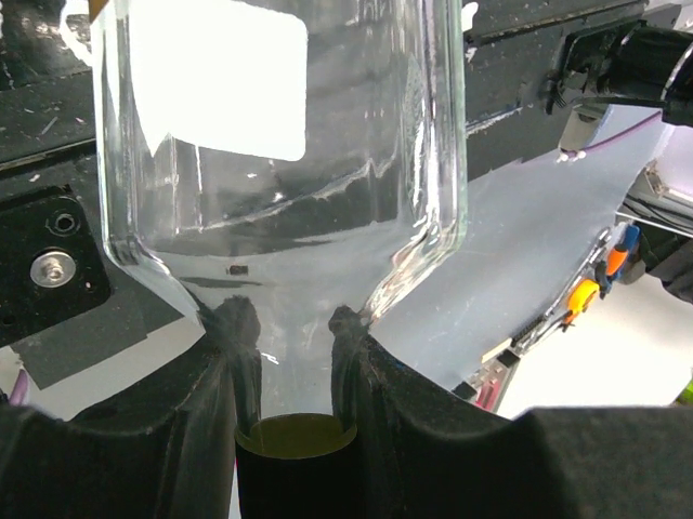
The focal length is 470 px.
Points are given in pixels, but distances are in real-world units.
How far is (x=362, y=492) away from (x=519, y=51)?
0.383m

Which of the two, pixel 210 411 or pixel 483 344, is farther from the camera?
pixel 483 344

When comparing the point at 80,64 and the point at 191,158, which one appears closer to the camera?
the point at 191,158

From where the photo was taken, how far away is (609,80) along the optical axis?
0.469 meters

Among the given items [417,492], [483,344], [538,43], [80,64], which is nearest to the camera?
[417,492]

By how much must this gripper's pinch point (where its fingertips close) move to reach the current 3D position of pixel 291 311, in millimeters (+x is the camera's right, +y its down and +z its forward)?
(8, -10, -69)

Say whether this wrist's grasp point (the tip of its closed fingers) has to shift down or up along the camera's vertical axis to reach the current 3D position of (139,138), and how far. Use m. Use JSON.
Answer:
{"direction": "up", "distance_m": 0.044}

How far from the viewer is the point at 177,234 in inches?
3.84

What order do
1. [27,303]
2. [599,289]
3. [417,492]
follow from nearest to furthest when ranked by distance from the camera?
[417,492]
[27,303]
[599,289]

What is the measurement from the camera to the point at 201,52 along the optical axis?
0.093m

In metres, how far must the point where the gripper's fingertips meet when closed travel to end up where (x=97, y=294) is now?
0.151

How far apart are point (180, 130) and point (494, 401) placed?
838mm

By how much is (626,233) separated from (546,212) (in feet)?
1.216

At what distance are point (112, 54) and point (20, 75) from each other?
116mm

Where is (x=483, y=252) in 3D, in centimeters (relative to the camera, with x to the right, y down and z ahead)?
(15.0, -0.8, 53.7)

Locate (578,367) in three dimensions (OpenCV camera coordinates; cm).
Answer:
(50.0, 23.4, 106.0)

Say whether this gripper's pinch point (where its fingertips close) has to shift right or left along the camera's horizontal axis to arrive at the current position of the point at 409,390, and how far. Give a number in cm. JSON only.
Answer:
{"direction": "right", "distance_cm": 2.9}

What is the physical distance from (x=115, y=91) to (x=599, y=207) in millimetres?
742

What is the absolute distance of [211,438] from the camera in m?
0.091

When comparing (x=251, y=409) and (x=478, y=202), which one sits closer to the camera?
(x=251, y=409)

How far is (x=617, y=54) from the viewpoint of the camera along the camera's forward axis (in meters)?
0.456

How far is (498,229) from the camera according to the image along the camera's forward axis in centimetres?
53.0

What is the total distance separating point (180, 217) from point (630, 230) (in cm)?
94.2

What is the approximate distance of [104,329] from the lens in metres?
0.256

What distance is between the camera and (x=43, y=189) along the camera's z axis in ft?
0.660

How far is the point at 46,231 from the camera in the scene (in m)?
0.208

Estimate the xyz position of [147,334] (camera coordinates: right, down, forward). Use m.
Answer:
(-0.123, 0.047, 0.279)
